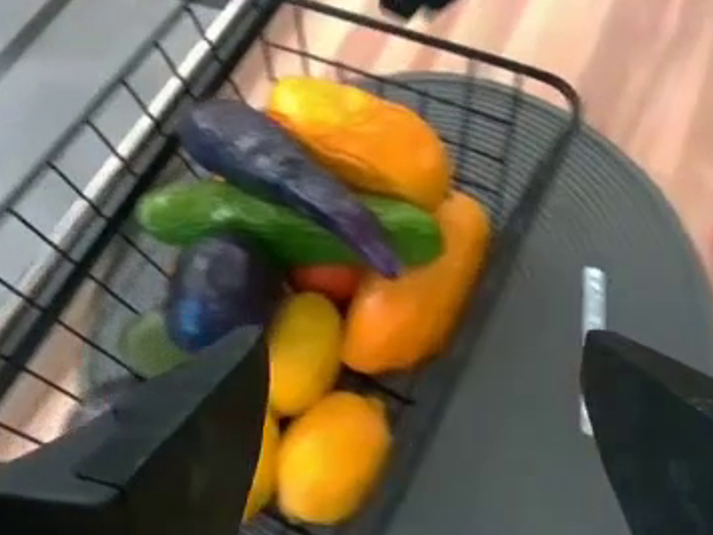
Prompt: Looking at this photo, what's the depth of pixel (258, 357) (cm)? Number only.
Response: 9.8

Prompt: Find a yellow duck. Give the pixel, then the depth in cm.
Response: not in view

Prompt: Find a long purple vegetable. Give the pixel, then the depth in cm.
Response: (306, 192), 30.5 centimetres

Prompt: Please determine how far apart pixel (288, 381) and pixel (101, 11) are. (Unit: cm) Number only.
Response: 187.5

